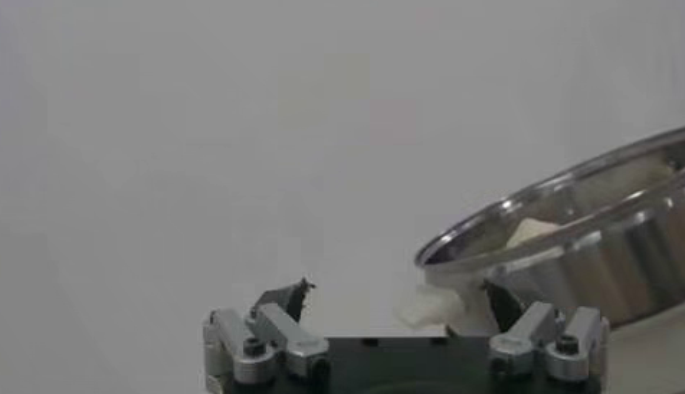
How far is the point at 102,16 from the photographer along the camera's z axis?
657mm

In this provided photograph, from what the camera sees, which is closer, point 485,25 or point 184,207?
point 184,207

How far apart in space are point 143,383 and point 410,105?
537mm

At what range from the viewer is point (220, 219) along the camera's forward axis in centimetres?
66.4

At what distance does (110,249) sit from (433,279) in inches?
18.11

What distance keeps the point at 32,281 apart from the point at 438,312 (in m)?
0.536

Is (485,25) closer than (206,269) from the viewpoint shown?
No

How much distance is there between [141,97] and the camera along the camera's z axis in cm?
65.7

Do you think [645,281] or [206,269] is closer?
[645,281]

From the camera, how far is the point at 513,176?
74.4cm

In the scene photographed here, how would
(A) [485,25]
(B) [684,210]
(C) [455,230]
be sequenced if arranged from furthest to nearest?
1. (A) [485,25]
2. (C) [455,230]
3. (B) [684,210]

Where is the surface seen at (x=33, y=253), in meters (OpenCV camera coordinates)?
(-0.392, 0.072, 0.626)

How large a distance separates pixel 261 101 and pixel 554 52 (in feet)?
1.625

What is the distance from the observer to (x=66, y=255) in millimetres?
631

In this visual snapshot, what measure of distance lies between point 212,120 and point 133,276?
0.767ft

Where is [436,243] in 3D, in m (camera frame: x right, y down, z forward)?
(0.097, 0.047, 0.482)

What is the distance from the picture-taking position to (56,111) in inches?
25.19

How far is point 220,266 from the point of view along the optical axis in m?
0.661

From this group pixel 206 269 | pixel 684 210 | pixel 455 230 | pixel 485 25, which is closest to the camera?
pixel 684 210

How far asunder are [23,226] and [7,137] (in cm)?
11.7

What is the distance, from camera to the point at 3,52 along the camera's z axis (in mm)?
634

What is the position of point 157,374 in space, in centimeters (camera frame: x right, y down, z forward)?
(-24.1, 23.2, 63.9)

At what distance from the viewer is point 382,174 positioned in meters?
0.708
